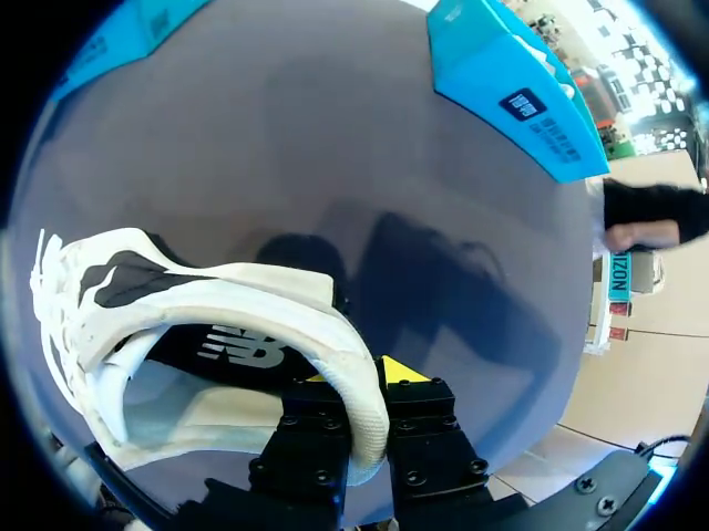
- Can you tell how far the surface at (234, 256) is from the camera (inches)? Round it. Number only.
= 6
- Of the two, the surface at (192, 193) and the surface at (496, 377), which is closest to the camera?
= surface at (192, 193)
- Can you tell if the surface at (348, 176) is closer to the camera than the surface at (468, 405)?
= Yep
